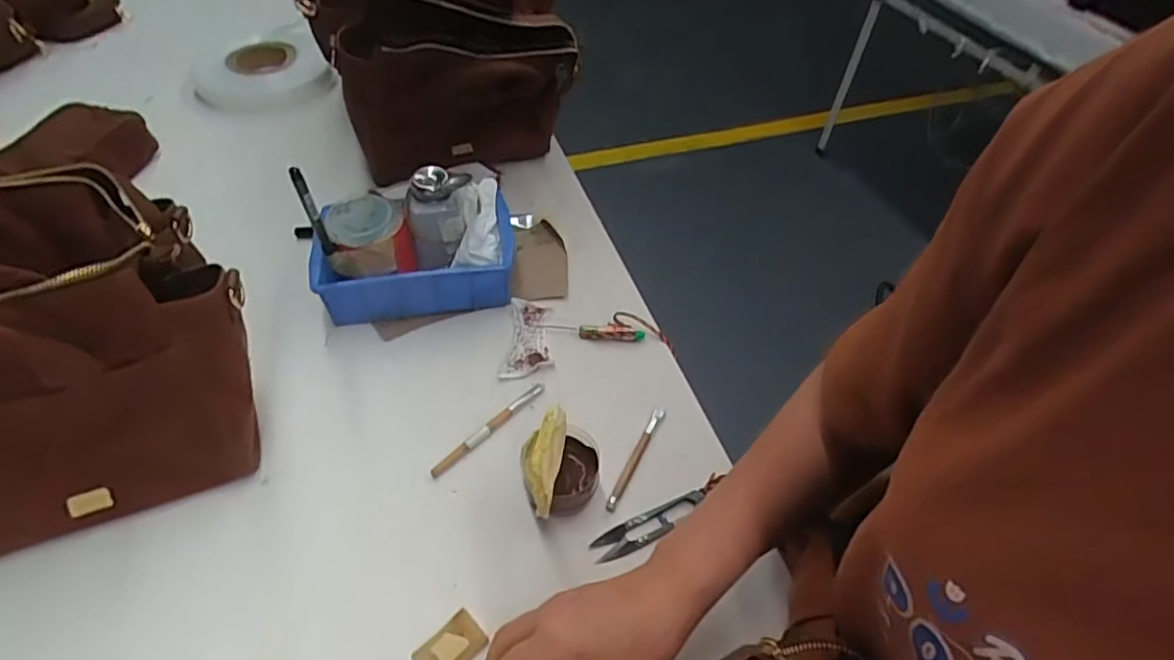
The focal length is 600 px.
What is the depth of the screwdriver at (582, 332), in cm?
61.5
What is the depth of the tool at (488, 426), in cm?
54.3
